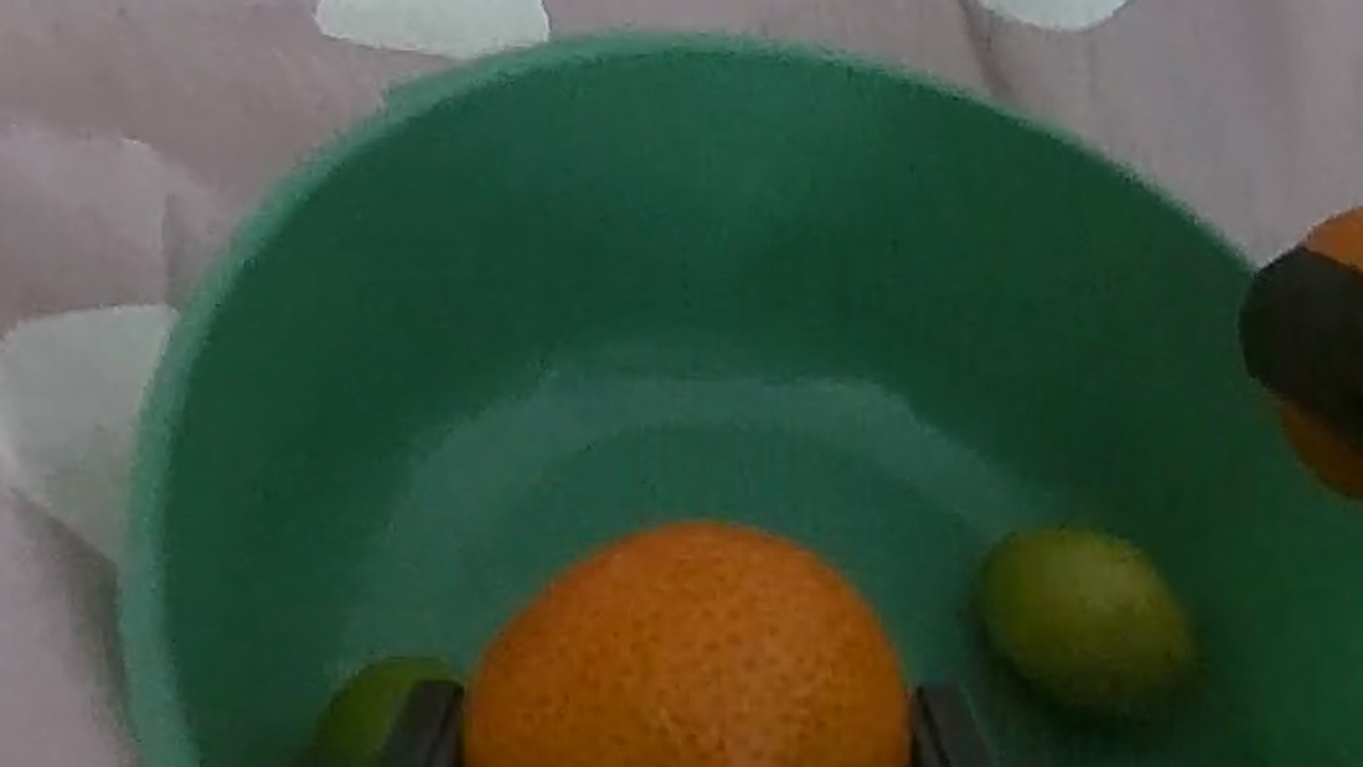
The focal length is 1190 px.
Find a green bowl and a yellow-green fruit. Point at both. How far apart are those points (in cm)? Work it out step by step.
Green bowl: pixel (597, 293), depth ≈ 23.0 cm
Yellow-green fruit: pixel (1081, 616), depth ≈ 21.1 cm
Difference in the image plane ≈ 10.9 cm
Depth difference = 23.0 - 21.1 = 1.9 cm
Total distance = √(difference in the image plane² + depth difference²) = √(10.9² + 1.9²) = 11.1 cm
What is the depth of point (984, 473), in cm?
25.1
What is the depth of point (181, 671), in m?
0.12
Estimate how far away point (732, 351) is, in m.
0.25
